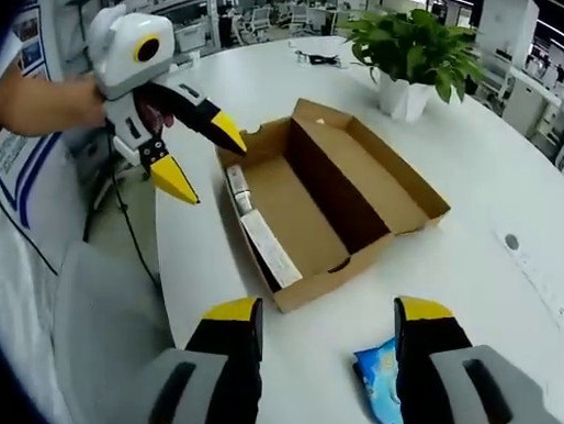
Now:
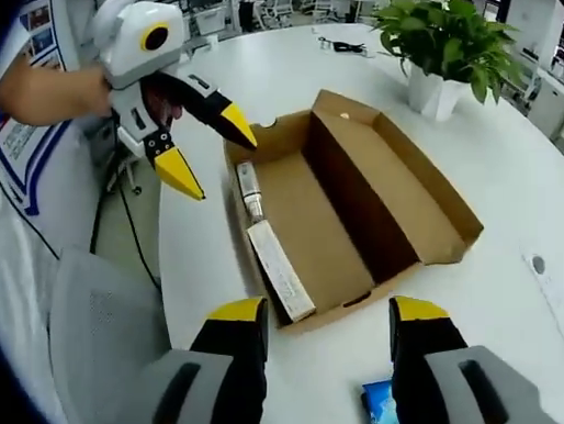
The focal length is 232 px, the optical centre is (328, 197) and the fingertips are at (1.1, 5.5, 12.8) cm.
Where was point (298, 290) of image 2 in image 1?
[287, 264]
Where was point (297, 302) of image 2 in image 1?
[287, 274]
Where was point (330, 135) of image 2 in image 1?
[309, 138]
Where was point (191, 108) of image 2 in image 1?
[182, 116]
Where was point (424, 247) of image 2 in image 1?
[395, 224]
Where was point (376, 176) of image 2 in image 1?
[351, 171]
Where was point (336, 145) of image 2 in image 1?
[315, 147]
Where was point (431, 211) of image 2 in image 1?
[401, 197]
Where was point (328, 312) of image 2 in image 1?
[314, 277]
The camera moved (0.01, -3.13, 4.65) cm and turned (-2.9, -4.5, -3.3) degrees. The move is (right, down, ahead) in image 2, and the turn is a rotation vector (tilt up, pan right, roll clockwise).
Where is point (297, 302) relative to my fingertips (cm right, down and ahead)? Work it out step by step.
Same point in image 1: (287, 274)
Lens distortion: too large to triangulate
Depth ~ 21.1 cm
Right of the camera ~ -3.0 cm
Down from the camera ~ 10.3 cm
Offset = (right, down, depth) - fingertips = (-3.0, 10.3, 21.1) - (1.1, 5.5, 12.8) = (-4.1, 4.8, 8.3) cm
Between the fingers? no
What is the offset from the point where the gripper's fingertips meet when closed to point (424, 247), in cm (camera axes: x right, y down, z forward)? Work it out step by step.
Same point in image 1: (395, 224)
Lens distortion: too large to triangulate
Depth ~ 23.1 cm
Right of the camera ~ 10.3 cm
Down from the camera ~ 5.4 cm
Offset = (right, down, depth) - fingertips = (10.3, 5.4, 23.1) - (1.1, 5.5, 12.8) = (9.2, -0.1, 10.3) cm
Between the fingers? no
